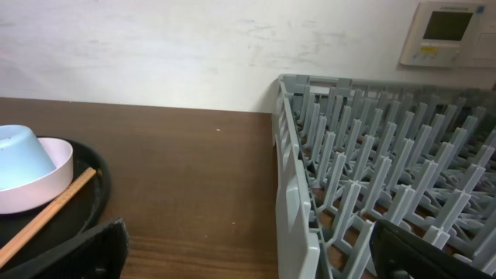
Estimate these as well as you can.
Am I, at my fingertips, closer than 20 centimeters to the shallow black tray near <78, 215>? No.
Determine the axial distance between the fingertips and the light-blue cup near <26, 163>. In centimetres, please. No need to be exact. About 19 centimeters.
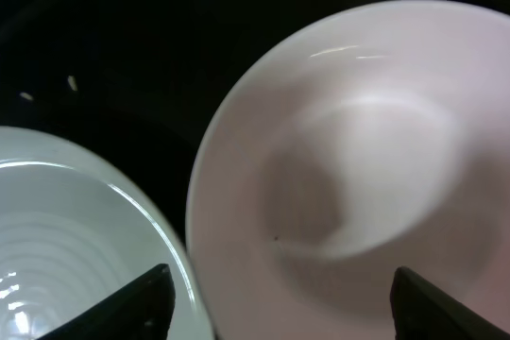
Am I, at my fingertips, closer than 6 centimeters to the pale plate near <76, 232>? No.
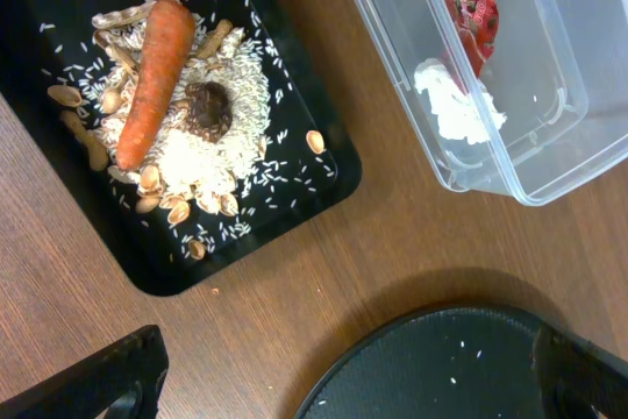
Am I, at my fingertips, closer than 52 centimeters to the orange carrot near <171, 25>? Yes.
